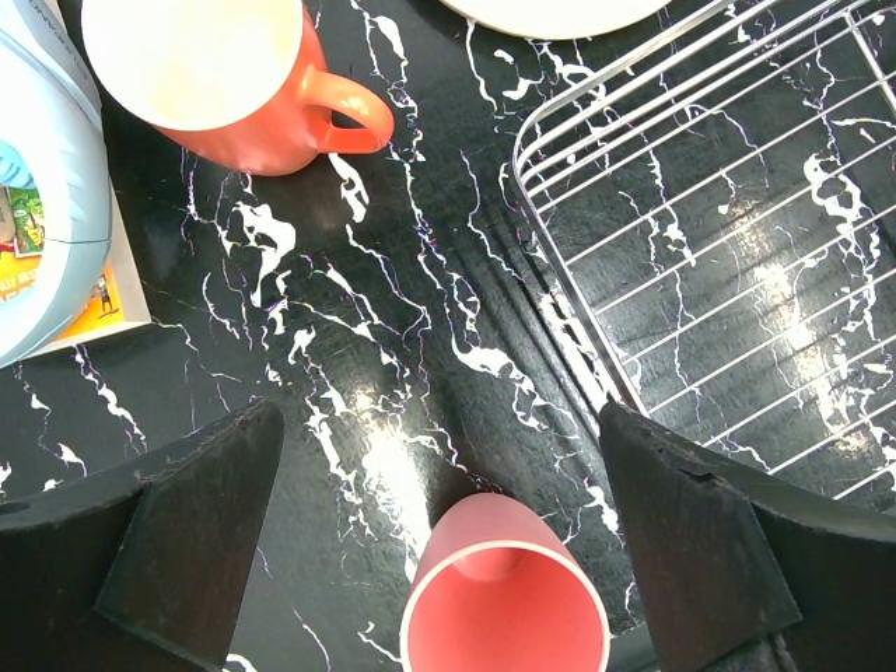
| remaining stroke from the fingertips to the colourful booklet | 11.0 cm. |
| the cup near (228, 76) offset from the jaw tips along pointing direction | 13.6 cm. |
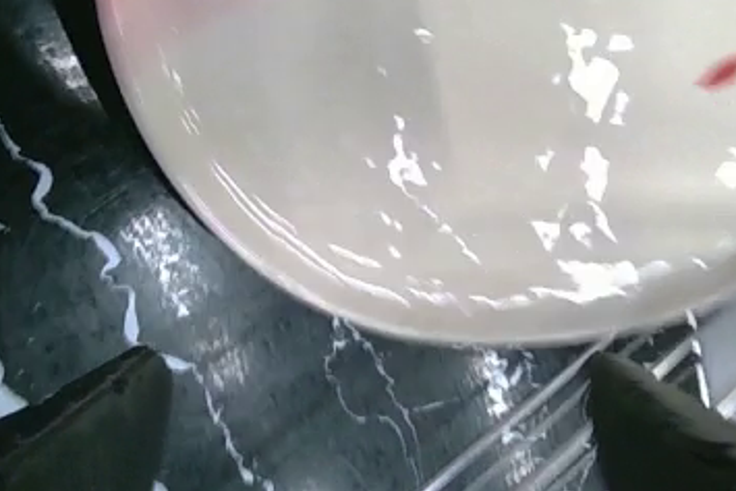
| remaining stroke from the fingertips to the salmon-pink plate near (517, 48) | 6.9 cm. |
